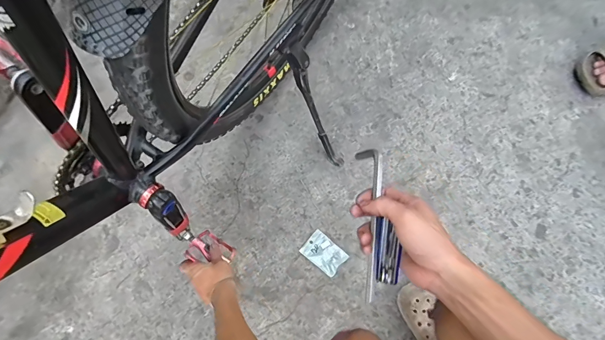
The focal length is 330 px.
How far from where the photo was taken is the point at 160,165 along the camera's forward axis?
507 millimetres

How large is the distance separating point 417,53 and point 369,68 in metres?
0.14

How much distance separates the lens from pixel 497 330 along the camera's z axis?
1.014 ft

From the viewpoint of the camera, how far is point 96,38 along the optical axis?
0.28 m

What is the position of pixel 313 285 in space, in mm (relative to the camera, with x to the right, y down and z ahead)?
(26, 271, 772)

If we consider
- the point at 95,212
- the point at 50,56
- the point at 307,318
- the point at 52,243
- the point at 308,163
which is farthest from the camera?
the point at 308,163

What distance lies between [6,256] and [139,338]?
0.52 metres

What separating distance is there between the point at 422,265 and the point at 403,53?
71.8cm

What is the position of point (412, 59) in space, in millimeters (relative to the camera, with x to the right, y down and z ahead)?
(300, -300, 897)

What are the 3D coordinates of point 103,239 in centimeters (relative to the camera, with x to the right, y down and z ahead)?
(-48.2, 16.9, 80.0)

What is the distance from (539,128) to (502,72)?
17.4cm

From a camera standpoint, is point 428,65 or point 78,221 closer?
point 78,221

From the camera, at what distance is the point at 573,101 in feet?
2.80

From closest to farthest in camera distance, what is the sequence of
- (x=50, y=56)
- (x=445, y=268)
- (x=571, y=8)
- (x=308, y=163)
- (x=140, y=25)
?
(x=50, y=56) → (x=140, y=25) → (x=445, y=268) → (x=308, y=163) → (x=571, y=8)

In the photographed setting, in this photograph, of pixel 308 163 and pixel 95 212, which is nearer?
pixel 95 212

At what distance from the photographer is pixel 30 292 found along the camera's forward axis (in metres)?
0.76

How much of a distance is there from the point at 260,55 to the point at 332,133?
0.37 meters

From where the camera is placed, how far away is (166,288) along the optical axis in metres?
0.77

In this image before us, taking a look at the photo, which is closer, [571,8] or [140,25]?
[140,25]

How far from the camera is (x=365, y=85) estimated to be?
2.892ft

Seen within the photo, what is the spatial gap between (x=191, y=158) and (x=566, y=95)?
982 mm

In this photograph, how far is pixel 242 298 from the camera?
29.99 inches

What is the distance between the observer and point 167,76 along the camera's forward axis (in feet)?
1.30
